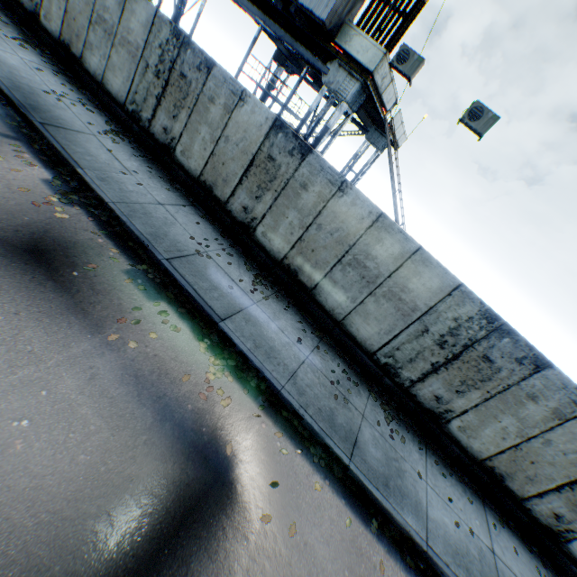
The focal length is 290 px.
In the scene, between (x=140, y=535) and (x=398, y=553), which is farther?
(x=398, y=553)

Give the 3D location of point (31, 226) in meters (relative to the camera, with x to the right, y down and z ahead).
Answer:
(-4.49, -1.08, 5.04)

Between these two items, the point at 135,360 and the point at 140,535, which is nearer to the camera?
the point at 140,535

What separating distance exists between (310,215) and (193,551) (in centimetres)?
682

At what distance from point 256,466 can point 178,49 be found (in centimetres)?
1055

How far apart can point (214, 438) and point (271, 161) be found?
6.67 metres

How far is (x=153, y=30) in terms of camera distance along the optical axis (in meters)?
8.34

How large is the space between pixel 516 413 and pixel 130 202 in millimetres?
10411

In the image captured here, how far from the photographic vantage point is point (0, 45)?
8.47 meters

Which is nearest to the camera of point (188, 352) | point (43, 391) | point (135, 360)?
point (43, 391)

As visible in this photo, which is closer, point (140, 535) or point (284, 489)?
point (140, 535)

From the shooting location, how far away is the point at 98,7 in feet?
29.4

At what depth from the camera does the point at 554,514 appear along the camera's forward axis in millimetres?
6883

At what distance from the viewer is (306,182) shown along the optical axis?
7531 millimetres

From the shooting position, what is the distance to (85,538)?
2889mm

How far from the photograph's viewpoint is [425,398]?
753cm

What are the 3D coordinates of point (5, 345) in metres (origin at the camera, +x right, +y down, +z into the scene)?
(-3.53, 0.72, 3.61)

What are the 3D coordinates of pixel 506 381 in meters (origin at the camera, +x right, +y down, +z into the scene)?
(5.03, 2.16, 6.67)

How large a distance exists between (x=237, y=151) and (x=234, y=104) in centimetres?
120

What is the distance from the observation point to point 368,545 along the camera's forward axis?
4.71 meters

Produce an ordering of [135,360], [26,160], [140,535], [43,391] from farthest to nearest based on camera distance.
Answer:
[26,160] → [135,360] → [43,391] → [140,535]

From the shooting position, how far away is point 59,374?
3.75m

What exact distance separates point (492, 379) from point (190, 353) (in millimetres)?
6808
